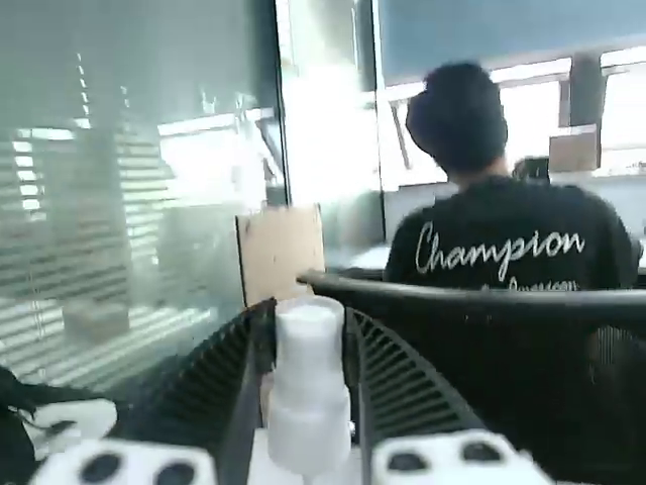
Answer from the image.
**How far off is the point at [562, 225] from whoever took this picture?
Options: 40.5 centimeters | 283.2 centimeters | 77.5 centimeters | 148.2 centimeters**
77.5 centimeters

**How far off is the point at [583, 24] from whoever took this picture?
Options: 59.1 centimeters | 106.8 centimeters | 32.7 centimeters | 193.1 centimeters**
193.1 centimeters

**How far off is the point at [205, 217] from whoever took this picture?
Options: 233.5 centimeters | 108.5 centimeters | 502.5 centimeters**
108.5 centimeters

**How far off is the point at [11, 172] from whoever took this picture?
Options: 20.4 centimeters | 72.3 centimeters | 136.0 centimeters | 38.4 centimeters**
72.3 centimeters

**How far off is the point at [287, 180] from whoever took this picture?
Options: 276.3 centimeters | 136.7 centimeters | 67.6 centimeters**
136.7 centimeters

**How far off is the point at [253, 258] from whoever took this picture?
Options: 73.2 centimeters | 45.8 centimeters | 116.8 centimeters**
116.8 centimeters

